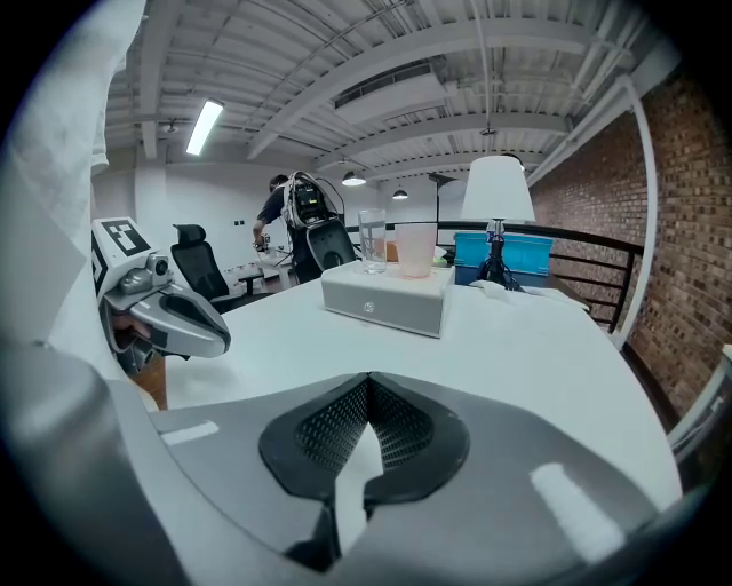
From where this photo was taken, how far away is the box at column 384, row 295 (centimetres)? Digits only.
27.7
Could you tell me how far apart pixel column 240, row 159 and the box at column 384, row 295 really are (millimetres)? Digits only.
4322
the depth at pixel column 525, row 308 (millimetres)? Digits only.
302
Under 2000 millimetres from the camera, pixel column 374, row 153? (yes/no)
No
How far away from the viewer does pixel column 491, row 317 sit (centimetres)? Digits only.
28.8
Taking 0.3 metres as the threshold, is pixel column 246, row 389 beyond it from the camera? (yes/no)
No
